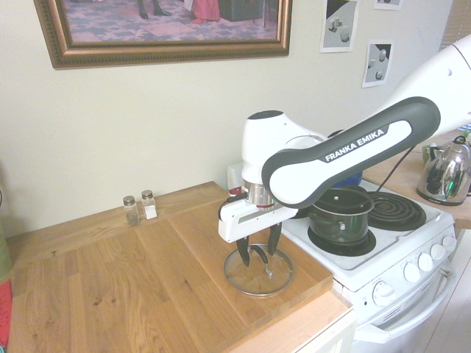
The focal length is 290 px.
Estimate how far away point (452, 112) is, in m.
0.376
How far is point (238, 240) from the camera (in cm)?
64.4
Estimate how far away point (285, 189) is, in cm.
44.7
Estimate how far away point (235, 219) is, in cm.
58.4
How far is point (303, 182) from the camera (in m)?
0.435
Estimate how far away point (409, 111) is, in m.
0.371
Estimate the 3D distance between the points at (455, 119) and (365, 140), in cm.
11.5
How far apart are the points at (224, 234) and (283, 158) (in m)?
0.227
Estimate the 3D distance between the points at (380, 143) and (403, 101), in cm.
6.0
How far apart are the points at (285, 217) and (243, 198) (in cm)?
13.3
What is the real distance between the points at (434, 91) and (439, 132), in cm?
5.5
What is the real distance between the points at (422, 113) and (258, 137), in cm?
25.3
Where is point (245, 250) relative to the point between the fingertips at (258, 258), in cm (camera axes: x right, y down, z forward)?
-3.3, -3.3, -5.3
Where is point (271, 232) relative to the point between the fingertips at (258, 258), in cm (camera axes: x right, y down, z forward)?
3.0, -6.5, -1.0
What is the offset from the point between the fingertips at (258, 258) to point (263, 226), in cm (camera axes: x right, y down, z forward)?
0.6, -8.7, -6.0
